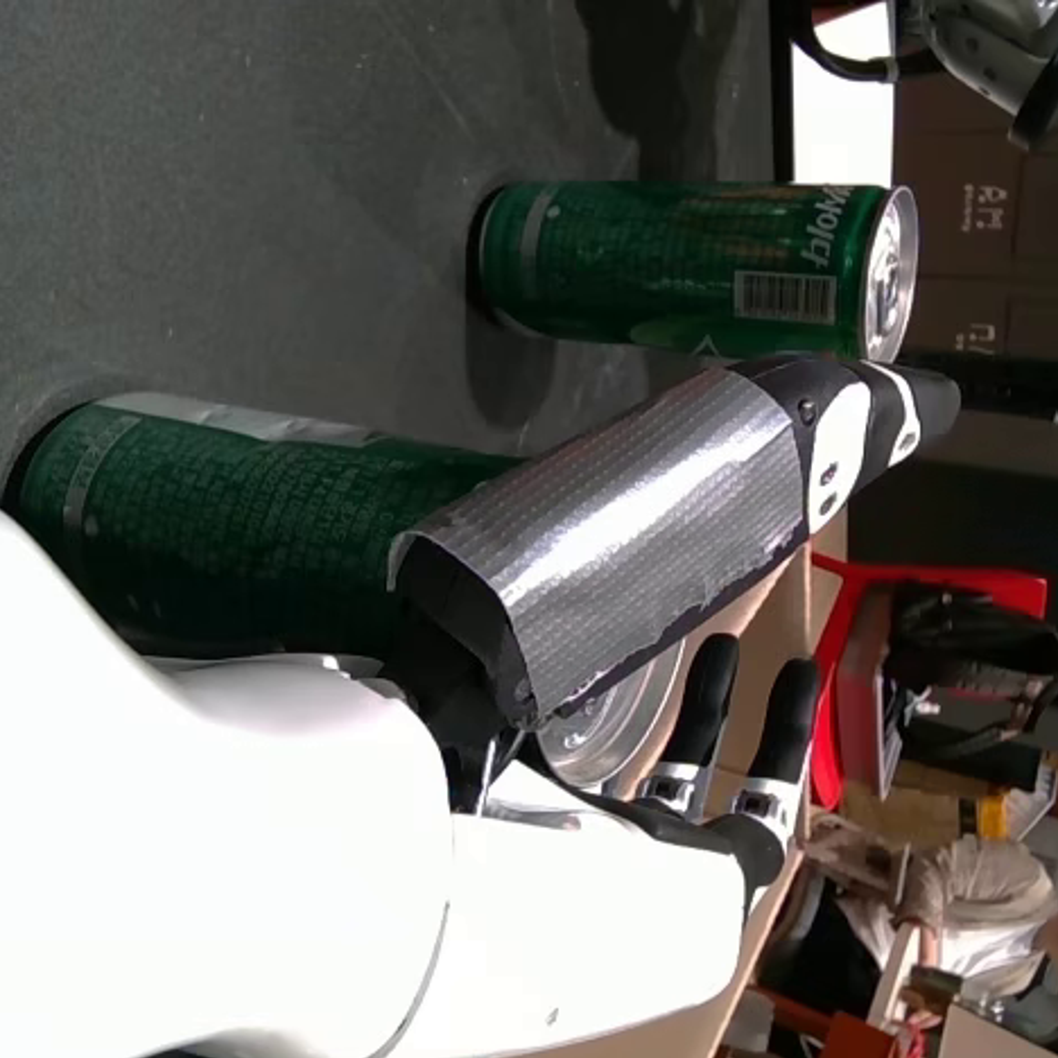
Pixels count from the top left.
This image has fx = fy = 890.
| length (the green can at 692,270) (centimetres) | 13.1 |
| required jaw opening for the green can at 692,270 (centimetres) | 4.7 |
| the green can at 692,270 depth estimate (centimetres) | 24.5 |
